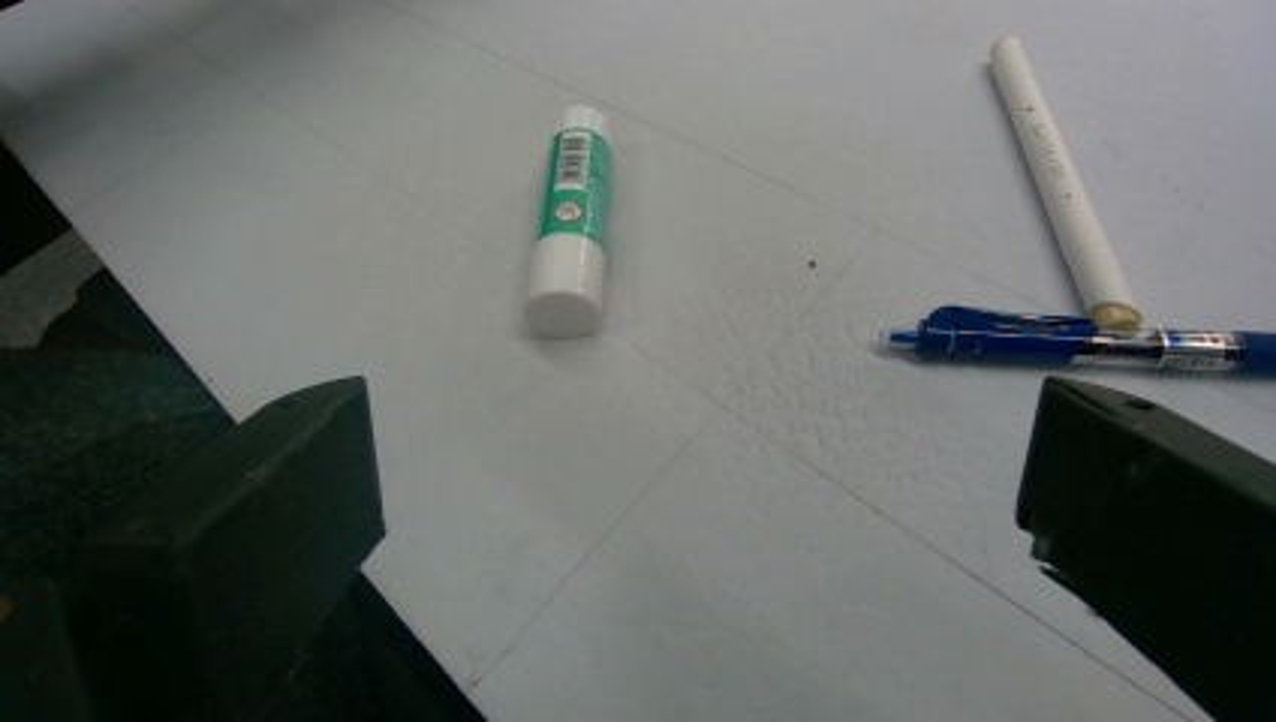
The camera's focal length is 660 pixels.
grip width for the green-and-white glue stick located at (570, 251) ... 22 millimeters
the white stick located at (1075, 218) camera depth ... 215 millimeters
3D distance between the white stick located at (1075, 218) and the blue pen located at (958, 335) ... 64 millimeters
